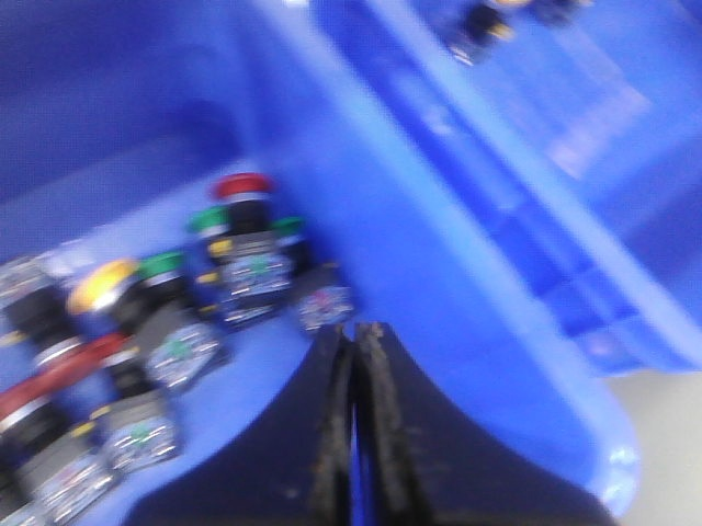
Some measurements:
- depth from camera for the yellow cap at pixel (x=100, y=283)
(a) 29.4cm
(b) 46.7cm
- (a)
- depth from camera for the red cap at pixel (x=241, y=186)
(a) 33.0cm
(b) 50.0cm
- (a)
- depth from camera for point (x=287, y=292)
(a) 31.9cm
(b) 11.3cm
(c) 19.0cm
(d) 6.7cm
- (a)
- depth from camera for point (x=109, y=169)
(a) 38.0cm
(b) 22.1cm
- (a)
- depth from camera for point (x=676, y=130)
(a) 120.7cm
(b) 49.4cm
(c) 77.2cm
- (b)
- depth from camera for point (x=149, y=173)
(a) 178.4cm
(b) 38.6cm
(c) 83.0cm
- (b)
